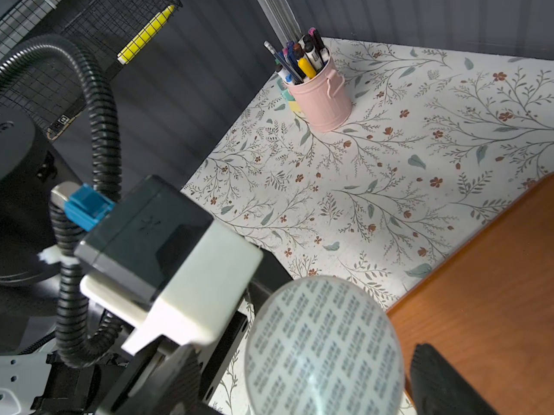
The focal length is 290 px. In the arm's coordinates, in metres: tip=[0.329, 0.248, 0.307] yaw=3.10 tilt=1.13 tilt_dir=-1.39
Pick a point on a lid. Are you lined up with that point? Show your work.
Lid: pixel (324, 367)
Spot straight below the gripper: (316, 363)
Error right in the image ≈ 0.001 m
Error up in the image ≈ -0.001 m
Image right, in the arm's axes = (cos(yaw), sin(yaw)) = (cos(3.10), sin(3.10)) = (-0.999, 0.042)
Image up, in the arm's axes = (-sin(yaw), cos(yaw)) = (-0.042, -0.999)
Move = error right * image right + error up * image up = 0.001 * (-0.999, 0.042) + (-0.001) * (-0.042, -0.999) = (-0.001, 0.001) m
Target = tip + move = (0.329, 0.248) + (-0.001, 0.001) = (0.328, 0.249) m
Length of the move = sqrt((-0.001)^2 + 0.001^2) = 0.001 m
Lined up (within 0.02 m)? 0.001 < 0.02, so yes
